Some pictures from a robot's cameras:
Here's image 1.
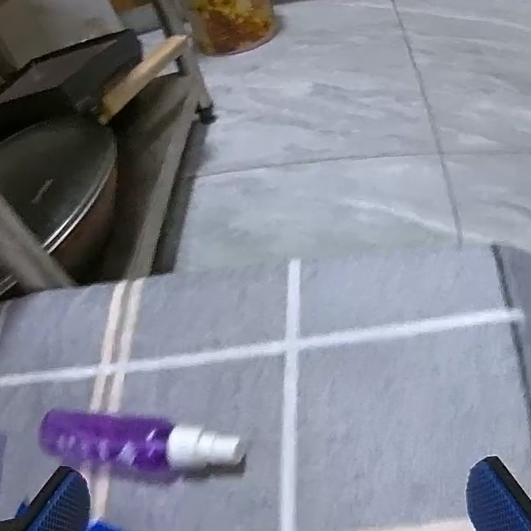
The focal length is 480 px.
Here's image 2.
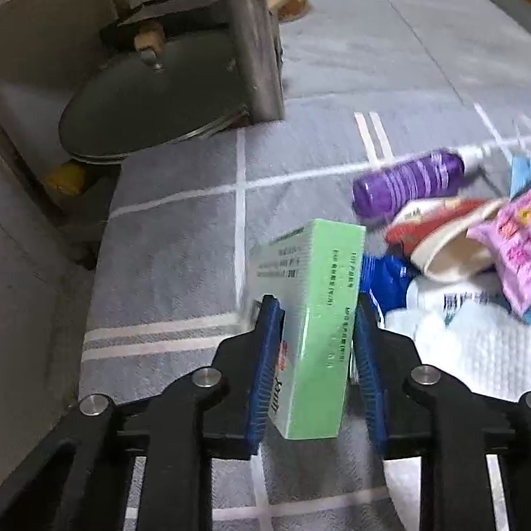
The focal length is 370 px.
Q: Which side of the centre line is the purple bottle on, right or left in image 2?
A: Right.
